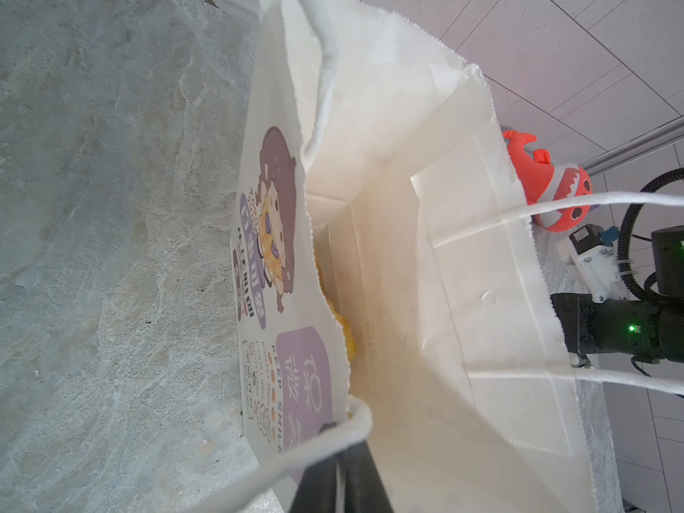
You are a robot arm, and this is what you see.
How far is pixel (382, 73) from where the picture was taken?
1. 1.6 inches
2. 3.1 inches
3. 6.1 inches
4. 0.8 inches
3. 6.1 inches

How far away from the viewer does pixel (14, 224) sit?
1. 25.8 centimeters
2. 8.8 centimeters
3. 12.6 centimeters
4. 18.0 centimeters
1. 25.8 centimeters

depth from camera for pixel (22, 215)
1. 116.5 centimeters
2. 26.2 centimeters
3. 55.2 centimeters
2. 26.2 centimeters

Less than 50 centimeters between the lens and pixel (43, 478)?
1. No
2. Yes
2. Yes

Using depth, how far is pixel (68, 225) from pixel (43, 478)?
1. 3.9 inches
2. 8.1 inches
2. 8.1 inches

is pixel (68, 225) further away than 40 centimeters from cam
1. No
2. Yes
1. No

